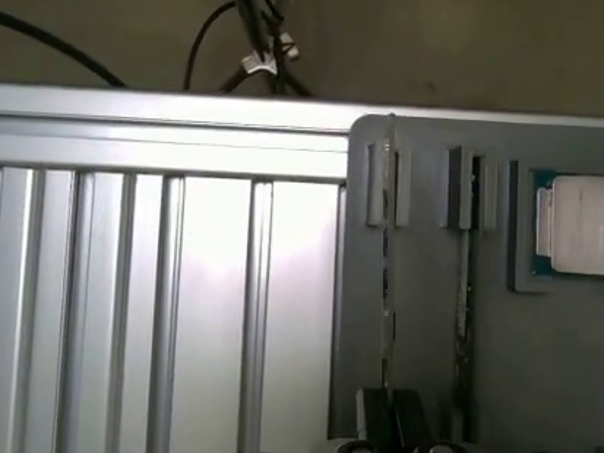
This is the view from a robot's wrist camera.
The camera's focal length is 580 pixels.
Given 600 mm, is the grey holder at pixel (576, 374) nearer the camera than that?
Yep

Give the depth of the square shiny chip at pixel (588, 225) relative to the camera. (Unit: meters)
0.233

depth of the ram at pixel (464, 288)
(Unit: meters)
0.241

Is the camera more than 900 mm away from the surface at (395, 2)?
Yep

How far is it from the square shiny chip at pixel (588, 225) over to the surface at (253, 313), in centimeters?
14.9

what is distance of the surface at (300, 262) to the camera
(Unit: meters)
0.261

